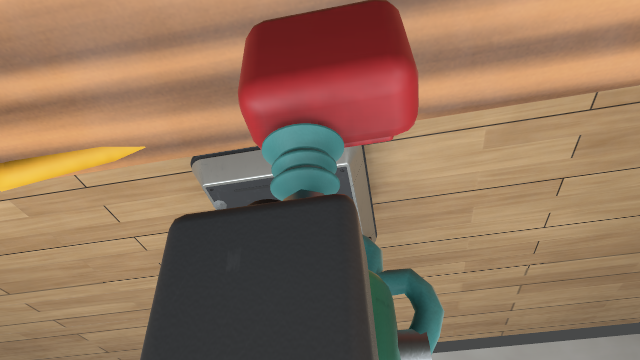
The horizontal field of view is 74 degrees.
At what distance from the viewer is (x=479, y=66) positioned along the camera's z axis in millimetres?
234

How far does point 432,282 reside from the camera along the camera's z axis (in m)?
2.15

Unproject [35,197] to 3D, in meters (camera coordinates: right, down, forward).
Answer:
(-1.037, 0.064, 1.537)

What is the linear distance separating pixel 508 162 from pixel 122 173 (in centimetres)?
134.3

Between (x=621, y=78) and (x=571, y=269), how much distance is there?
220.3cm

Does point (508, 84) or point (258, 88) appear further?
point (508, 84)

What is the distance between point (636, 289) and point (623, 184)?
3.544ft

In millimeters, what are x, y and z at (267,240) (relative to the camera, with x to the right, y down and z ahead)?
(-8, 9, 64)

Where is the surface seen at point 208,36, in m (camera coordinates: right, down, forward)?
(-0.057, -0.073, 0.215)

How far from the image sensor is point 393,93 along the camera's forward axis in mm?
113

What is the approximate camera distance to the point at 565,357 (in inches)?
110.83

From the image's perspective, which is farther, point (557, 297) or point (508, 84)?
point (557, 297)

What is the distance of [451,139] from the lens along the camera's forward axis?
1.38 m

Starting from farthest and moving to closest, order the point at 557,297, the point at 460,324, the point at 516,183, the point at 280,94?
the point at 460,324 > the point at 557,297 > the point at 516,183 > the point at 280,94

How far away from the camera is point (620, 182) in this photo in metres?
1.58

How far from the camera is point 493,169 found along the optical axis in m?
1.50

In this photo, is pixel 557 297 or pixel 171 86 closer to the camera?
pixel 171 86

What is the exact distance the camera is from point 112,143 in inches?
10.58

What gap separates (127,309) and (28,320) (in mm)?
589

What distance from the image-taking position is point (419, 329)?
8.9 centimetres

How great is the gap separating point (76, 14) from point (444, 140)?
129.5 cm

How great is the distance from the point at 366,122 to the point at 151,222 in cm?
171.2

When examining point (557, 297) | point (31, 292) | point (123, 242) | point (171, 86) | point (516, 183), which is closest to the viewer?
point (171, 86)
